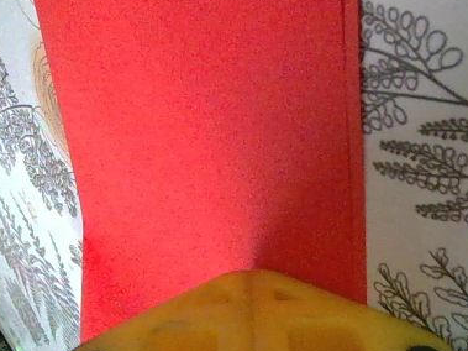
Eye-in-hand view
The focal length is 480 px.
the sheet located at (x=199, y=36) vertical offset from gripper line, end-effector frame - up by 49 millimetres
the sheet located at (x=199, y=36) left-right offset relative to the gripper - left by 10 millimetres
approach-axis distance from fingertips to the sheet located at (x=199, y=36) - 7 millimetres
